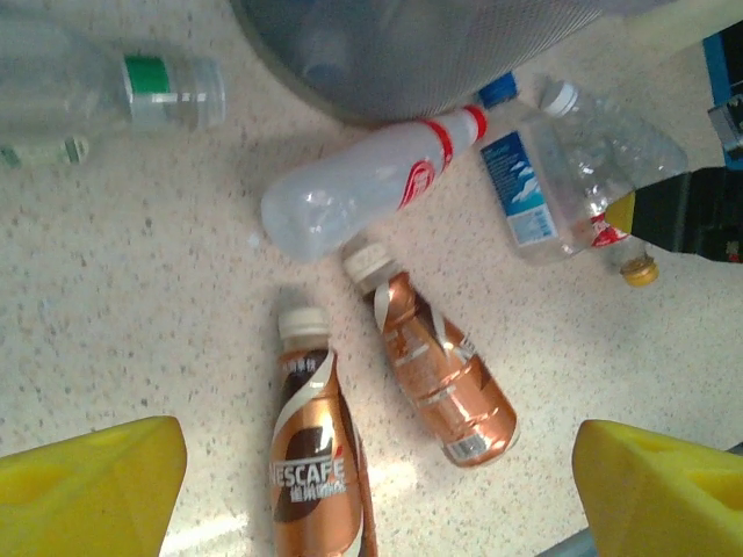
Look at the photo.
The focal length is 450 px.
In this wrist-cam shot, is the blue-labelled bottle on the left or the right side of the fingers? Right
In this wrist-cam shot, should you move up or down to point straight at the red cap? Up
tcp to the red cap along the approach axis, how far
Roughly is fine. 315 millimetres
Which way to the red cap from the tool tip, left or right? Right
